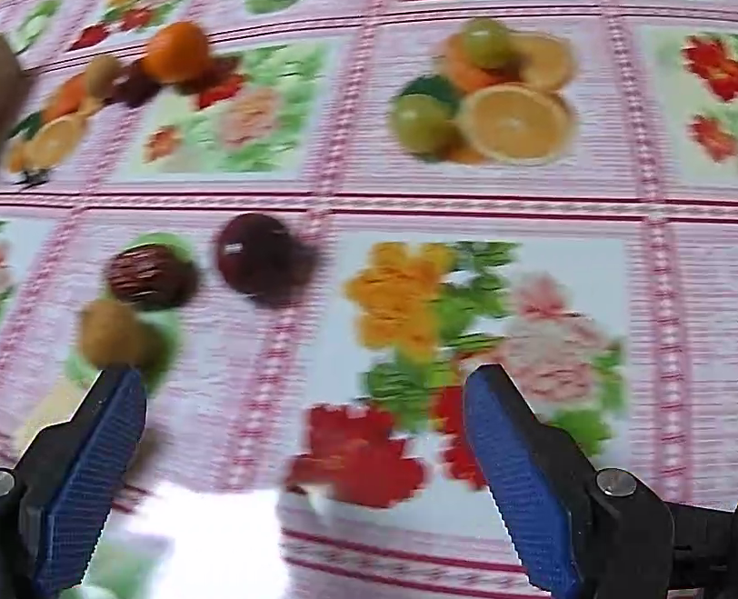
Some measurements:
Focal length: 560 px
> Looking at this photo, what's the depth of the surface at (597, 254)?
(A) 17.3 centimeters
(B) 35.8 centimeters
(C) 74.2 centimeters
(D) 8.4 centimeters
A
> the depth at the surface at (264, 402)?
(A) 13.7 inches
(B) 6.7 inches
B
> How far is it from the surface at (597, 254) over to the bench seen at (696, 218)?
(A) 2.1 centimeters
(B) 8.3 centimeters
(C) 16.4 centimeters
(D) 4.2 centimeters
D
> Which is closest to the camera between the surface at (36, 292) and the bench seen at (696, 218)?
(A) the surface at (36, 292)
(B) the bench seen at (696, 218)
B
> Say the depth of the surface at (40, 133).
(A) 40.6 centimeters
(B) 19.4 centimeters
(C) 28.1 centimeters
C
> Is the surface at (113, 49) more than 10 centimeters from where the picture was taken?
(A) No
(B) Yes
B
